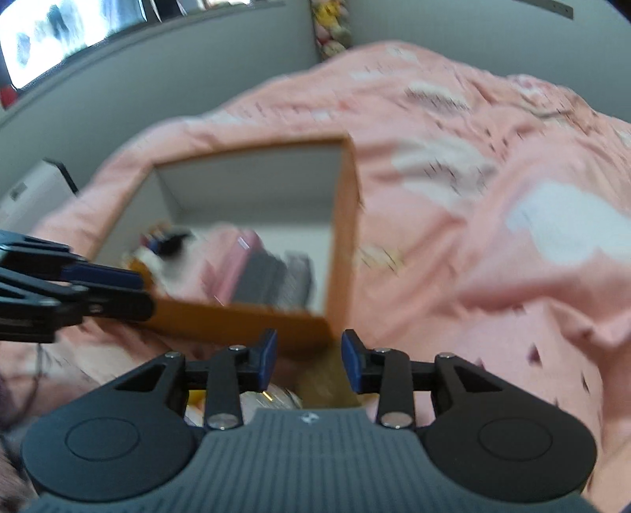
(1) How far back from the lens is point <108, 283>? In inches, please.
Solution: Depth: 6.7 in.
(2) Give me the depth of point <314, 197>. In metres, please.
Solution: It's 0.396 m away.
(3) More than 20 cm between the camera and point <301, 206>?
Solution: Yep.
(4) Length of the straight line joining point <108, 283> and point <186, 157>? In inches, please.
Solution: Estimated: 10.1 in.
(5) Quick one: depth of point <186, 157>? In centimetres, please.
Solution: Close to 36.6 cm.
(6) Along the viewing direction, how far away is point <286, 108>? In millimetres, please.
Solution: Roughly 663 mm from the viewpoint.
